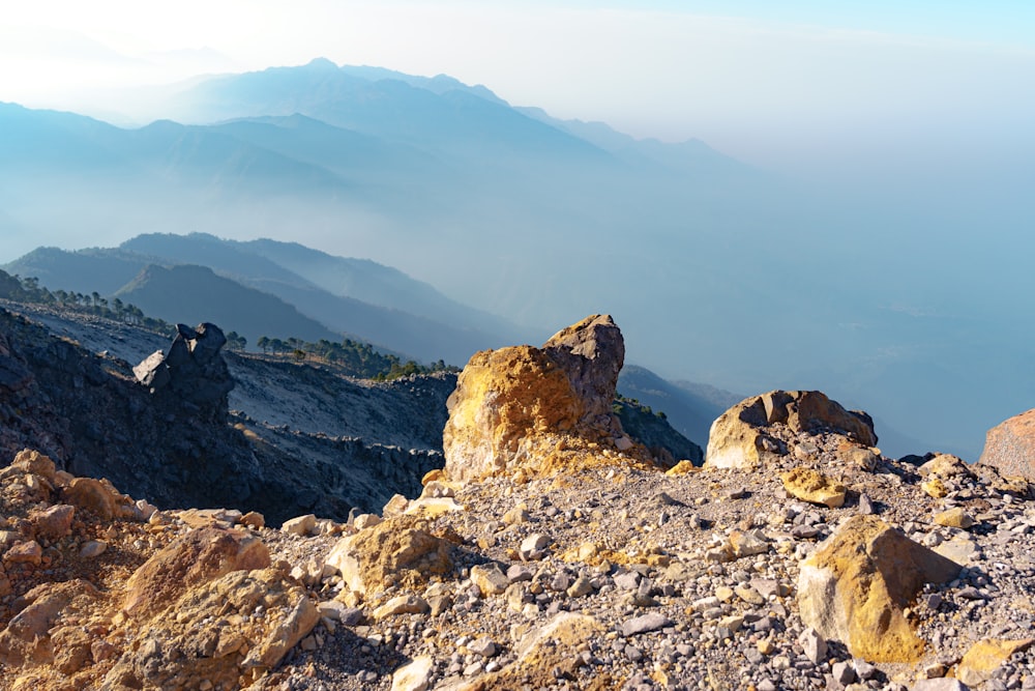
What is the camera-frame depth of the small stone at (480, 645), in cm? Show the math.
Opposite edges: (466, 647), (497, 647)
Real span across the view ≈ 31.5 cm
Span in pixels = 497 − 466 = 31 px
Focal length ≈ 760 px
Distance = focal length × real span ÷ span in pixels = 760 × 31.5 ÷ 31 = 772.3 cm
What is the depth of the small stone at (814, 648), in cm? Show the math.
Opposite edges: (802, 631), (824, 660)
Real span across the view ≈ 34.6 cm
Span in pixels = √((824 − 802)² + (660 − 631)²) = 36 px
Distance = focal length × real span ÷ span in pixels = 760 × 34.6 ÷ 36 = 730.4 cm
